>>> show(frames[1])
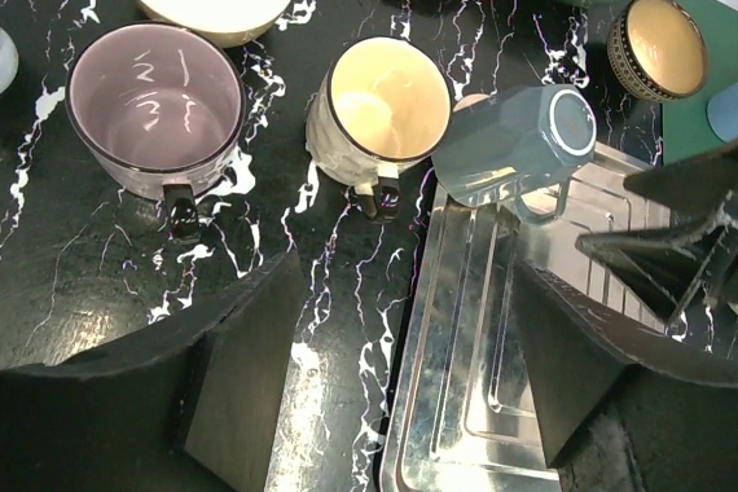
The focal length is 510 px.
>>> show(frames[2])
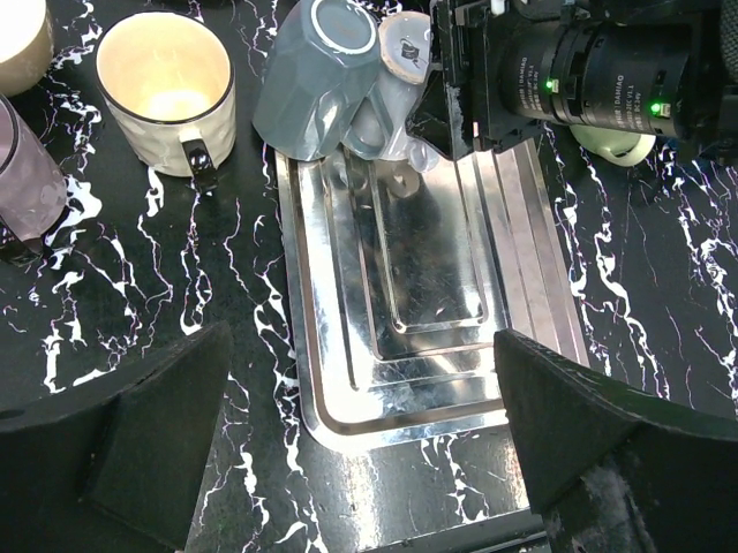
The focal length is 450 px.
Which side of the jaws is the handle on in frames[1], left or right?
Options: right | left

left

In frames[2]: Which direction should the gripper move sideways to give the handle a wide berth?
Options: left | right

right

